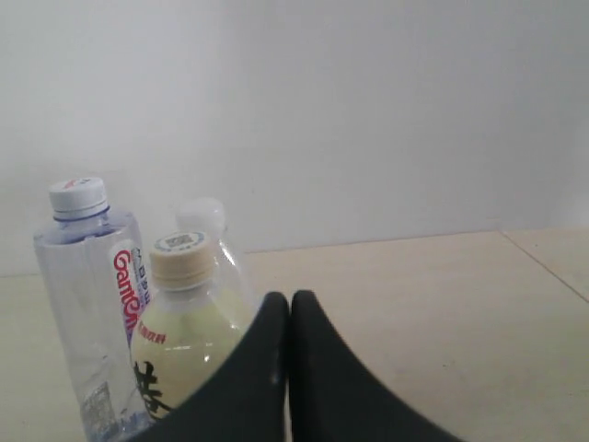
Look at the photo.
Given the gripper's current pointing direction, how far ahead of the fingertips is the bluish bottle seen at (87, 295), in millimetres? around 142 mm
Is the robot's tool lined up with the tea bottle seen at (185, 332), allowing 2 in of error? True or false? false
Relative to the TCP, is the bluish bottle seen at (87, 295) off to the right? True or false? false
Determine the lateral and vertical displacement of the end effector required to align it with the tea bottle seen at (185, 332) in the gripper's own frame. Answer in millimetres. 50 mm to the left, 61 mm down
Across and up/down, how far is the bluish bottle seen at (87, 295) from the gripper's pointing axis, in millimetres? 124 mm to the left, 79 mm down
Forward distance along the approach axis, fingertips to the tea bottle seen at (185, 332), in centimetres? around 8 cm
